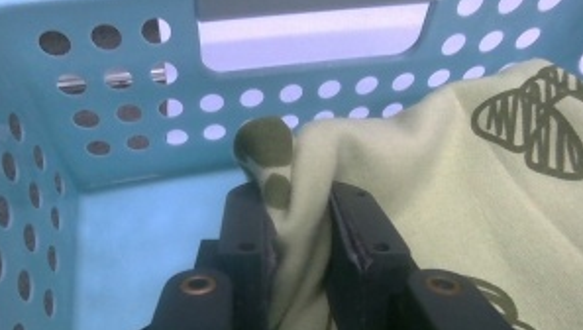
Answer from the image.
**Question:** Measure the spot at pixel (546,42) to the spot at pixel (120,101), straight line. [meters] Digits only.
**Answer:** 0.160

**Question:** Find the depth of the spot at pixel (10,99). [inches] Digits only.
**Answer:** 4.8

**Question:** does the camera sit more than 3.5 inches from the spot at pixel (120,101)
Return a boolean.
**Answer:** true

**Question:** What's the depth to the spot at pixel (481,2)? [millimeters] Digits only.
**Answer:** 153

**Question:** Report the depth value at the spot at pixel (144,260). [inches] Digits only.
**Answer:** 6.1

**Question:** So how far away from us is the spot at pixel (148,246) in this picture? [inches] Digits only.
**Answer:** 6.2

